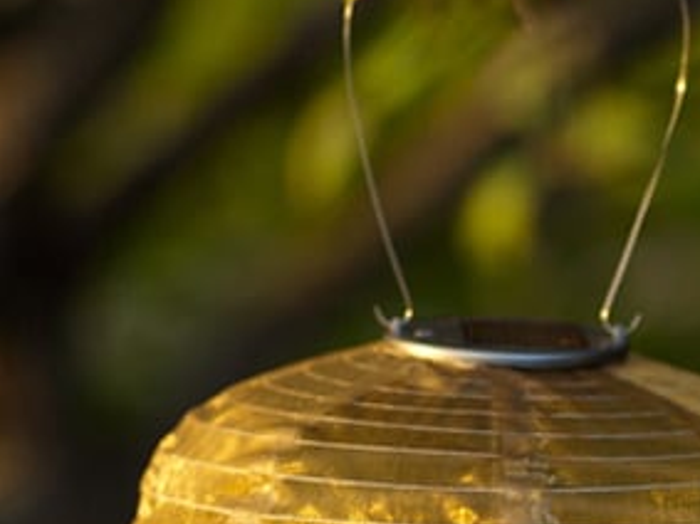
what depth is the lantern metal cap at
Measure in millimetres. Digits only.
1117

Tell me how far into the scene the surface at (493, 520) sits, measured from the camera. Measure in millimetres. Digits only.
1009

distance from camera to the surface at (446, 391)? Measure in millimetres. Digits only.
1046

